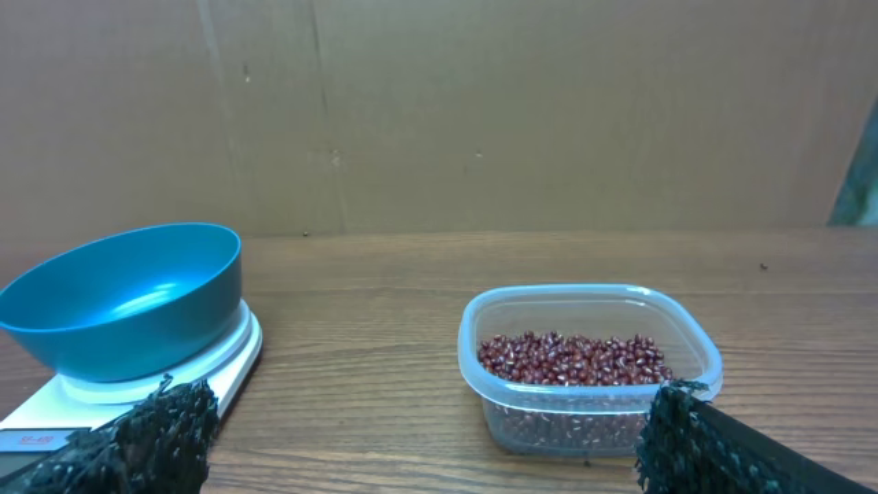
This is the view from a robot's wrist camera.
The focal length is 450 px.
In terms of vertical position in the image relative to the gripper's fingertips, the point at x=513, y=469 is further down.
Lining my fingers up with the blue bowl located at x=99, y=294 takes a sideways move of 30 cm to the left.
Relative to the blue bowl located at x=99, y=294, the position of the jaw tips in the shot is lower.
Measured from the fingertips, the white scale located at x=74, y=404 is 37 cm away.
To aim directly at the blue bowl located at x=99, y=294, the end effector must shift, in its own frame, down.
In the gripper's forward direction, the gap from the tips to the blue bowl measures 27 cm.
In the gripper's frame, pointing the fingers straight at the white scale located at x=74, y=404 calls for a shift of 27 cm to the left and 17 cm down.
